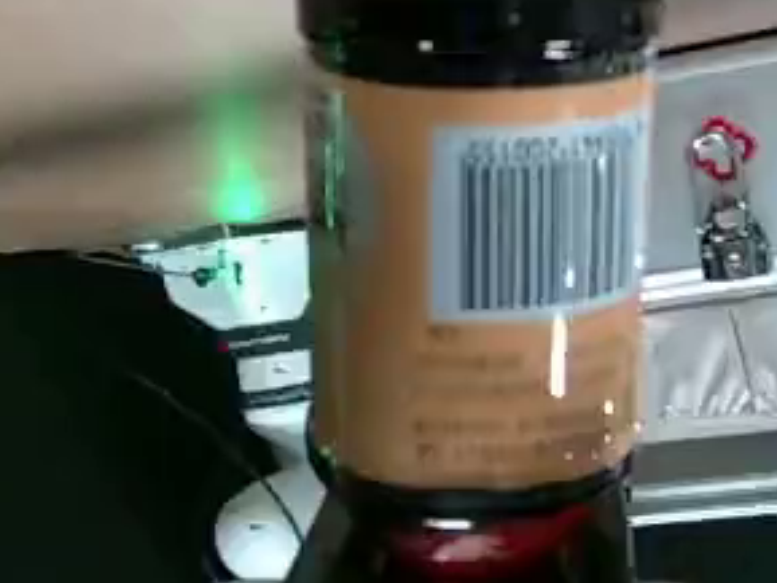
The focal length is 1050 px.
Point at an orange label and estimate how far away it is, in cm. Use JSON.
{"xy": [471, 213], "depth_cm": 10.9}
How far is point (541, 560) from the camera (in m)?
0.123
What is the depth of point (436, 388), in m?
0.113
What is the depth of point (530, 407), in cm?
11.4
